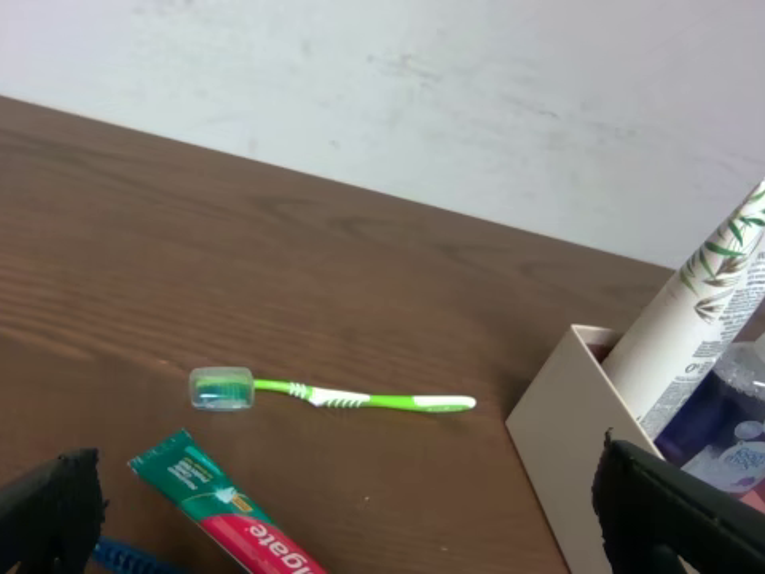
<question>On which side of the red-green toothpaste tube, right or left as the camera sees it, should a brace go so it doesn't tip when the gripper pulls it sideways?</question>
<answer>Right</answer>
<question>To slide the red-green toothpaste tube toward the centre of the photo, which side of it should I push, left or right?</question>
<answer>Left</answer>
